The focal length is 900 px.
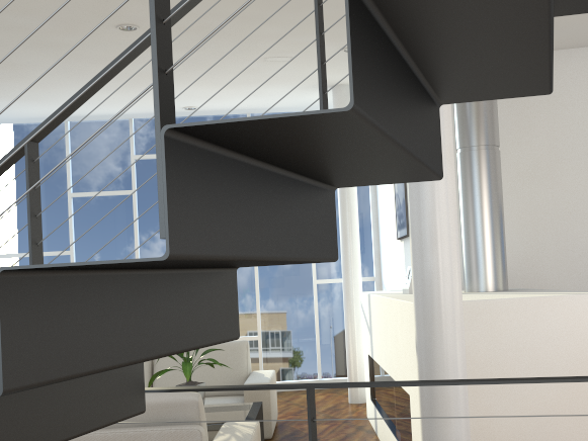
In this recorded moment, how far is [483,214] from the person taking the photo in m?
4.37

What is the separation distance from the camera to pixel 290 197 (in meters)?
1.68

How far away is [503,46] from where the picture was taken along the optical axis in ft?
4.83

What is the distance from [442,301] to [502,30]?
135cm

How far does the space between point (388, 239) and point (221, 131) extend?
19.3 ft

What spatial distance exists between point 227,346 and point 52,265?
487cm

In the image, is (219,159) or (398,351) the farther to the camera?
(398,351)

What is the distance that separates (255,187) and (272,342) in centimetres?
634

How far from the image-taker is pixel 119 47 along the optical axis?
18.0 feet

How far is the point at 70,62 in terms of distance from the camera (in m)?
5.80

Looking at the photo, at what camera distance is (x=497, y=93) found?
73.7 inches

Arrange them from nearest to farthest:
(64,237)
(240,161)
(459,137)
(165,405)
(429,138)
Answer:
(240,161) → (429,138) → (165,405) → (459,137) → (64,237)

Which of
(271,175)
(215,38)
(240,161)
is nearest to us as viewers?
(240,161)

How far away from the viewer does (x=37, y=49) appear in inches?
215

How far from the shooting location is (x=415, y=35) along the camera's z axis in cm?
139

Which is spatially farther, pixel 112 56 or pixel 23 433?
pixel 112 56

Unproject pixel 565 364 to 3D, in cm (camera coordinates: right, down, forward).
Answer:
(102, 54, 331)

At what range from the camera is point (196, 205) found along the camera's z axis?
1236 mm

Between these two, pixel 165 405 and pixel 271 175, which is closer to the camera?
pixel 271 175

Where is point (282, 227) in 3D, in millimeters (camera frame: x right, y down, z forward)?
(-20, 12, 1620)

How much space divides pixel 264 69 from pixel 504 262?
253 centimetres

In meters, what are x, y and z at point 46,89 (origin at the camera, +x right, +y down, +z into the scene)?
(-1.77, -0.93, 6.55)

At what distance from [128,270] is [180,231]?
41 cm
